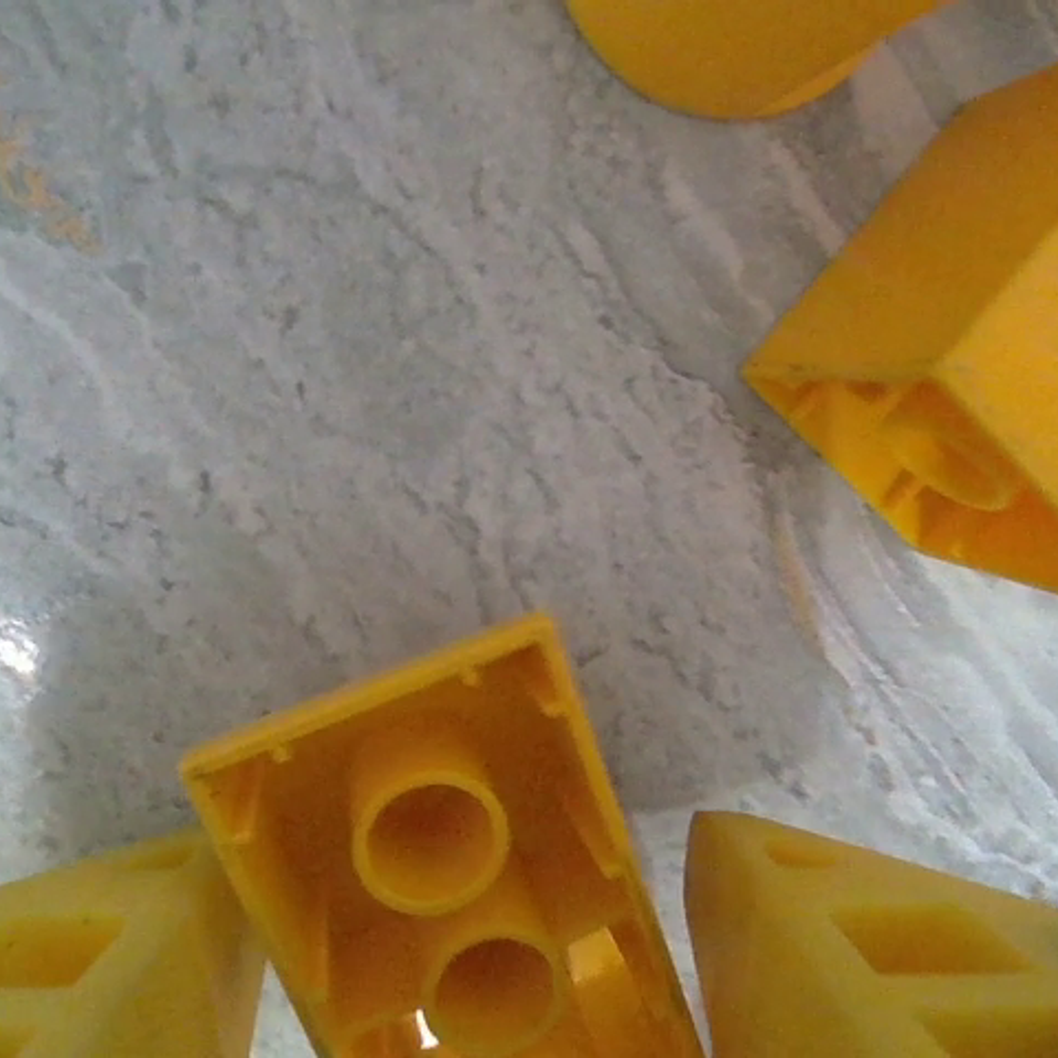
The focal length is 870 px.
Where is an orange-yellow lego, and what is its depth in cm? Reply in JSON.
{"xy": [419, 836], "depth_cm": 7.6}
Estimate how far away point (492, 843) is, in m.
0.072
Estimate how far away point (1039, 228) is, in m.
0.064
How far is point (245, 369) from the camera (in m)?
0.085
